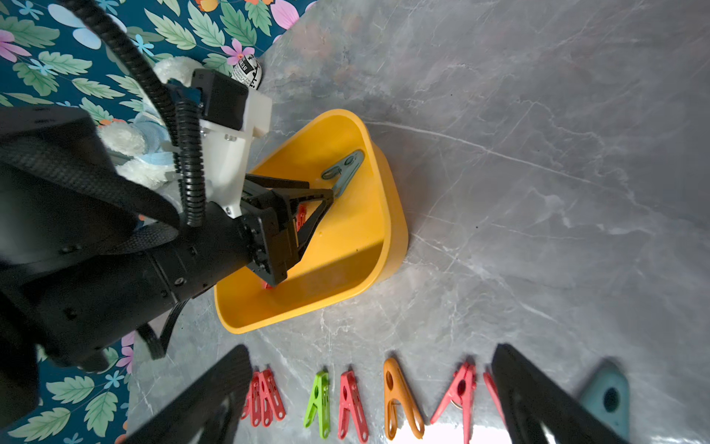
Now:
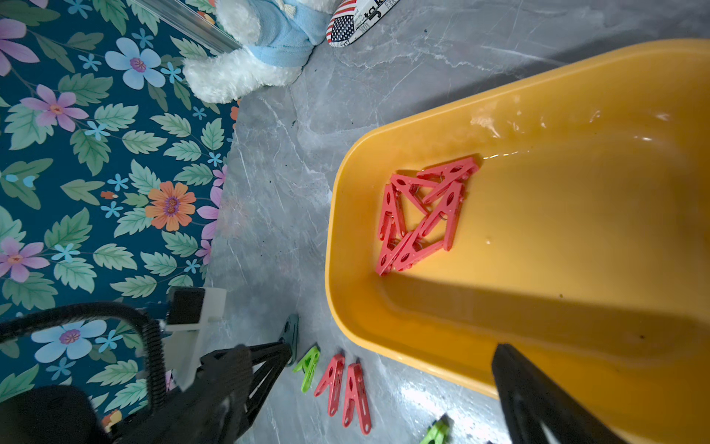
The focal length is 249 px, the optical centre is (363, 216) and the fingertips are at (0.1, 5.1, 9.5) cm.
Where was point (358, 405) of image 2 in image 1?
[271, 400]
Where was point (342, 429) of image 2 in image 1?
[265, 430]
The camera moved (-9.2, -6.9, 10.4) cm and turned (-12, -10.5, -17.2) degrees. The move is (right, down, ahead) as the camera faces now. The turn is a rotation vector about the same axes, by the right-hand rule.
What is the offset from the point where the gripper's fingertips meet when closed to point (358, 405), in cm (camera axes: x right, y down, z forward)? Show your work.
In image 1: (271, 400)
Lens distortion: small
Without the rotation = (271, 400) rotated by (12, 10.5, 17.2) degrees = (292, 300)
Disparity in y = 300 - 405 = -105 px
Pixels from centre = 300 - 216 = 84 px
Depth = (focal length * move down - pixels from centre * move ahead) / disparity = (249 * (-6.9) - 84 * 10.4) / (-105) = (-1718.1 - 873.6) / (-105) = -2591.7 / (-105) = 24.7 cm
Right of the camera: about -0.5 cm
Down from the camera: about 17.5 cm
From the fingertips = (right, down, depth) - fingertips = (-0.5, 17.5, 24.7) - (0.1, 5.1, 9.5) = (-0.6, 12.4, 15.2) cm
Is that point where the fingertips would close? no
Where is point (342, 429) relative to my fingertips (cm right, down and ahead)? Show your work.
In image 1: (265, 430)
Lens distortion: small
Without the rotation = (265, 430) rotated by (12, 10.5, 17.2) degrees = (282, 319)
Disparity in y = 319 - 429 = -110 px
Pixels from centre = 319 - 216 = 103 px
Depth = (focal length * move down - pixels from centre * move ahead) / disparity = (249 * (-6.9) - 103 * 10.4) / (-110) = (-1718.1 - 1071.2) / (-110) = -2789.3 / (-110) = 25.4 cm
Right of the camera: about -2.2 cm
Down from the camera: about 20.3 cm
From the fingertips = (right, down, depth) - fingertips = (-2.2, 20.3, 25.4) - (0.1, 5.1, 9.5) = (-2.3, 15.2, 15.9) cm
Is that point where the fingertips would close? no
